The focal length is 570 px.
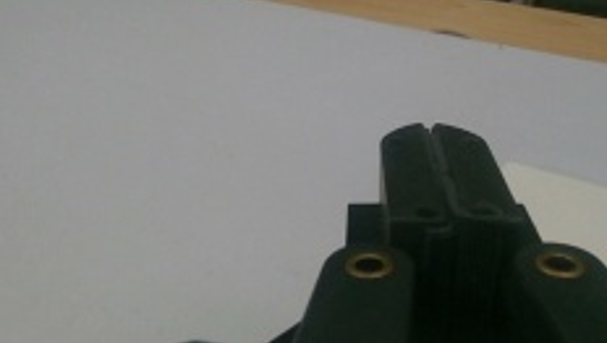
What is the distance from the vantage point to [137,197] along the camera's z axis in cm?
29.2

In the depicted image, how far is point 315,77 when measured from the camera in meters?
0.356

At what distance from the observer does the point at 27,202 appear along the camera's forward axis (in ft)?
0.974

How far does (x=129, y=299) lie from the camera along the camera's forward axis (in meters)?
0.247

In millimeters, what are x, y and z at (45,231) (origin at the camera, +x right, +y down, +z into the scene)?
(-119, 28, 281)

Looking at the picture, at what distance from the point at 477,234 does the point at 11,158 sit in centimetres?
30.8

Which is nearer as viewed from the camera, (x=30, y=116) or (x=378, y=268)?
(x=378, y=268)

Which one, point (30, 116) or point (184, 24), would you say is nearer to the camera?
point (30, 116)

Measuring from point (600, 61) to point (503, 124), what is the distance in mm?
126

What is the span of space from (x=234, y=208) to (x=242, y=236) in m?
0.020

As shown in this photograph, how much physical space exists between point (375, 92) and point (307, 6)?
161 mm

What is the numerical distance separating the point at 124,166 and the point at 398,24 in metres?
0.233

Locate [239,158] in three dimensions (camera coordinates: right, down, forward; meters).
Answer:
(-0.033, -0.007, 0.305)

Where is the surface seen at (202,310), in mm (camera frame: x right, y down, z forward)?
(-40, 56, 239)

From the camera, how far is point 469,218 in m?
0.074

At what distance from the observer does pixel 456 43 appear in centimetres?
37.1

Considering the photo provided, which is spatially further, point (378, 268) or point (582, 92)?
point (582, 92)

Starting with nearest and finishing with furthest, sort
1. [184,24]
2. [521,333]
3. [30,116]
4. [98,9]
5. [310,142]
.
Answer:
[521,333] < [310,142] < [30,116] < [184,24] < [98,9]

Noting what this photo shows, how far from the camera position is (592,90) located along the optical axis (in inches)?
12.57

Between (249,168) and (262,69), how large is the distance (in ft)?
0.312

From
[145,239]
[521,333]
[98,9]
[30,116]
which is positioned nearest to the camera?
[521,333]

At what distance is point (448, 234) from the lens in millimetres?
74

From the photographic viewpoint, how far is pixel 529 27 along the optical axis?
41.2 cm
